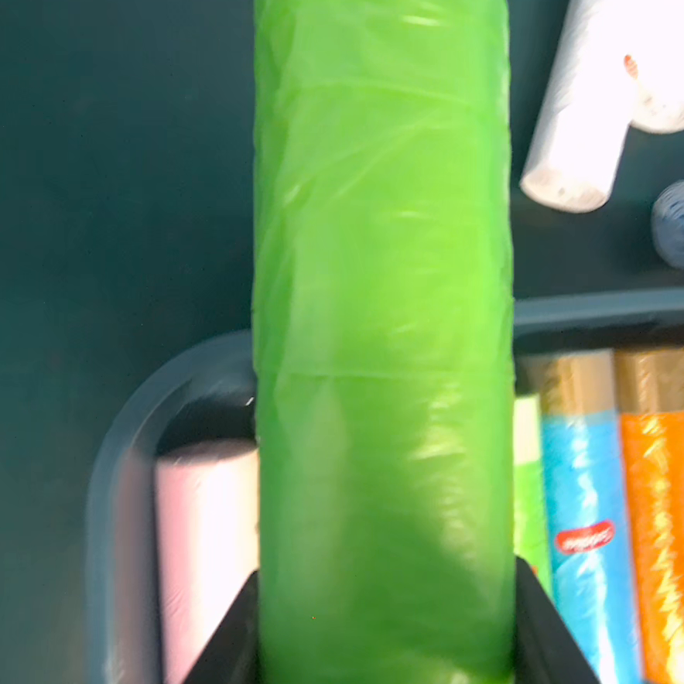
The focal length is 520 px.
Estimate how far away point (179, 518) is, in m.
0.190
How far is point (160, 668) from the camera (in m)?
0.190
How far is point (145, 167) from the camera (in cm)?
23.3
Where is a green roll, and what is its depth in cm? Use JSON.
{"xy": [382, 299], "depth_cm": 7.5}
